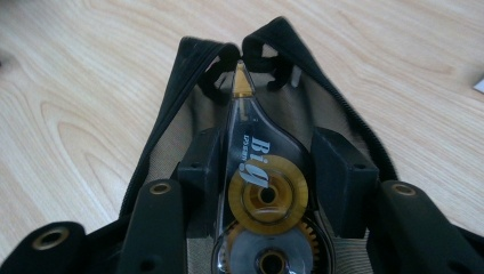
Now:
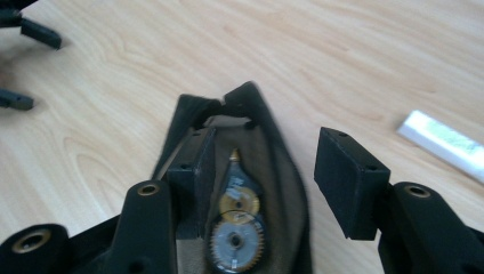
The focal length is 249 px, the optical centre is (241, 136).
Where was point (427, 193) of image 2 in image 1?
on the gripper
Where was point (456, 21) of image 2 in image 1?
out of view
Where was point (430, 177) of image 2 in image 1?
out of view
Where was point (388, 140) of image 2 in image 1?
[462, 99]
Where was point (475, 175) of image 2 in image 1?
out of view
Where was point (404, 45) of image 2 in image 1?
out of view
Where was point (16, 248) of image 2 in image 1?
on the gripper
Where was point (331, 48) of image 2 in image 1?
out of view
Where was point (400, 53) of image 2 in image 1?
out of view
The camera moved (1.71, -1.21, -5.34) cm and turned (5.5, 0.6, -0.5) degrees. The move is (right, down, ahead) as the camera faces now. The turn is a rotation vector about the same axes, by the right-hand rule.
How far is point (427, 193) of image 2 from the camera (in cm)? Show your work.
In image 1: it moves with the camera, so can't triangulate
Depth ≈ 6.7 cm
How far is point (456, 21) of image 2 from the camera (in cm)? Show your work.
In image 1: out of view, so can't triangulate
Depth ≈ 29.5 cm
